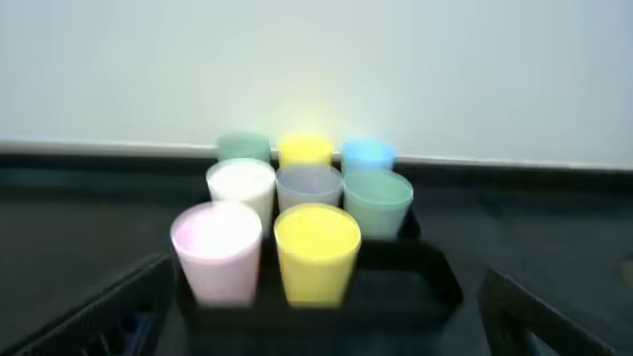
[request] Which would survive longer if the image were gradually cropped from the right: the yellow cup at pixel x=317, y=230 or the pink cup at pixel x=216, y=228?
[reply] The pink cup.
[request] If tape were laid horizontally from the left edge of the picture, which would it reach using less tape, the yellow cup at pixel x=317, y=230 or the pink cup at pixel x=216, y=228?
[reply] The pink cup.
